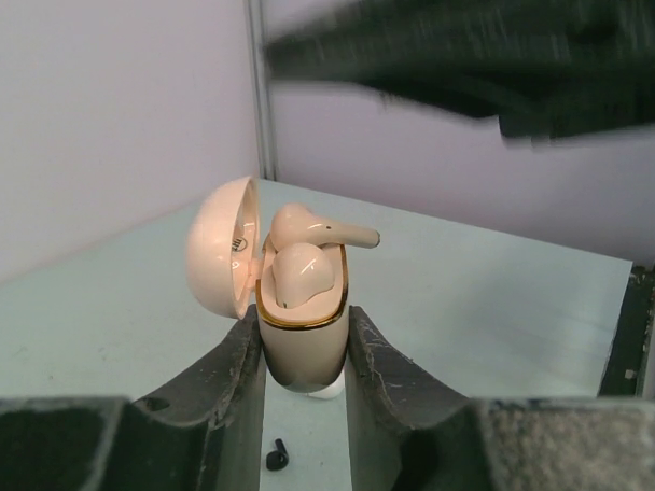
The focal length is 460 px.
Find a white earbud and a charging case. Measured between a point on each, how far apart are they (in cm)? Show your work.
White earbud: at (303, 269), depth ~ 10.8 cm
Charging case: at (227, 257), depth ~ 10.0 cm
Difference in the image plane ~ 1.6 cm
Depth difference = 10.8 - 10.0 = 0.8 cm
Distance = sqrt(difference in the image plane**2 + depth difference**2) = sqrt(1.6**2 + 0.8**2) = 1.8 cm
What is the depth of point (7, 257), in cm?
64.0
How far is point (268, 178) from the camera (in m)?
1.013
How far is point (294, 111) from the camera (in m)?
0.921
